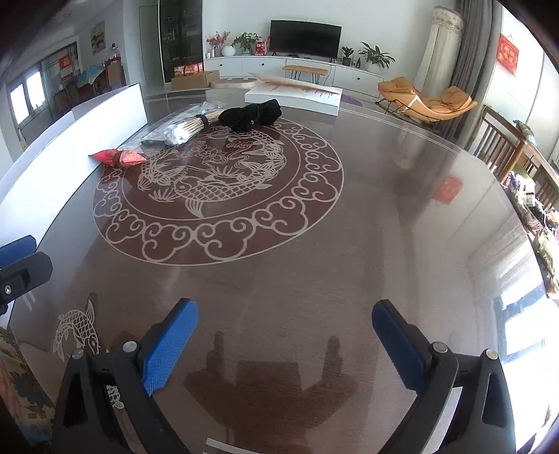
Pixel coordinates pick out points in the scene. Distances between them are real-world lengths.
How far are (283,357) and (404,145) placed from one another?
40.9 centimetres

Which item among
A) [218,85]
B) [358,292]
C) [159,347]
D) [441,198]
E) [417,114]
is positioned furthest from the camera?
[218,85]

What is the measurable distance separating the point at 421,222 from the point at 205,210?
0.244m

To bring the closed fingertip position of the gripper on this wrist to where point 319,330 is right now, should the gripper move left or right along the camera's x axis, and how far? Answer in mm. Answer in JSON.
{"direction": "right", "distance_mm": 25}

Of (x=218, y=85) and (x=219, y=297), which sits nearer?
(x=219, y=297)

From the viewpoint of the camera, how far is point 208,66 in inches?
85.46

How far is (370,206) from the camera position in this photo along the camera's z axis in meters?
0.225

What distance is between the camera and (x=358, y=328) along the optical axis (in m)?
0.146

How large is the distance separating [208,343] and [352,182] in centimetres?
22.9

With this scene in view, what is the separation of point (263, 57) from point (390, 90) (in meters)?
1.673

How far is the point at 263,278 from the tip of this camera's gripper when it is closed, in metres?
0.041

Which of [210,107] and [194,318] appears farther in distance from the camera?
[210,107]

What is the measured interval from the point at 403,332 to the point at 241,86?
2839 millimetres

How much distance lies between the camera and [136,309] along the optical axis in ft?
0.456

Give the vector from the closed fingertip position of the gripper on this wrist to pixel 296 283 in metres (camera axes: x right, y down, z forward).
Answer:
(0.009, -0.003, 0.037)

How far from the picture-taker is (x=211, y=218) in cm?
19.9

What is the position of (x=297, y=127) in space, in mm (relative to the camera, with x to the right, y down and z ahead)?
(24, -191, 330)

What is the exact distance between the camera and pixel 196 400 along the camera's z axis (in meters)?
0.107

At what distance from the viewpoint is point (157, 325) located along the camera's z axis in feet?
0.261

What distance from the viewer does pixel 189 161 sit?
25.6cm

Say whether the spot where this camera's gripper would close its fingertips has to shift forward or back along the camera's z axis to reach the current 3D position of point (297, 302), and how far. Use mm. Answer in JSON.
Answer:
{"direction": "forward", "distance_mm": 28}

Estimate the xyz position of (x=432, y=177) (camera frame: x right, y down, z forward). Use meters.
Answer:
(0.247, -0.103, 0.284)

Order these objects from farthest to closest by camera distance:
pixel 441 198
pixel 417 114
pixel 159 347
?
pixel 417 114, pixel 441 198, pixel 159 347

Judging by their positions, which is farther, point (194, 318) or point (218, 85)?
point (218, 85)

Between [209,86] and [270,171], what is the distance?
9.617 ft

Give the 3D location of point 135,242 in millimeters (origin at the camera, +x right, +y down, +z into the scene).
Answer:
(-146, 2, 177)

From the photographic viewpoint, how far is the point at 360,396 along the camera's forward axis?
11.5 cm
